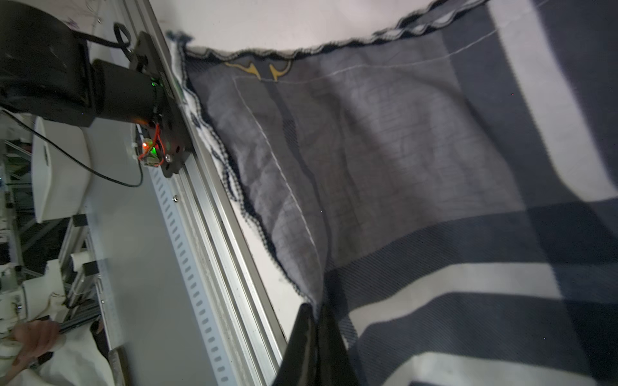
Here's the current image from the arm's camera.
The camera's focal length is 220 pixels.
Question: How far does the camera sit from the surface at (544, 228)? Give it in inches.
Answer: about 4.1 inches

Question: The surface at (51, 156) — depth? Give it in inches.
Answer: about 17.6 inches

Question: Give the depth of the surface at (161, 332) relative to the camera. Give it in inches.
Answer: about 13.7 inches

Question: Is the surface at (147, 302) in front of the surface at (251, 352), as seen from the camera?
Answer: no

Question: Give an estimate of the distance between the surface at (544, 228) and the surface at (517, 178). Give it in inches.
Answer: about 1.0 inches

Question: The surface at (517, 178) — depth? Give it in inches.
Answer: about 4.2 inches

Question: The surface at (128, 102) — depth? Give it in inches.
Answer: about 10.3 inches

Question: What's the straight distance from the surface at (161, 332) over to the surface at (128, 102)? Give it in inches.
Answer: about 12.7 inches

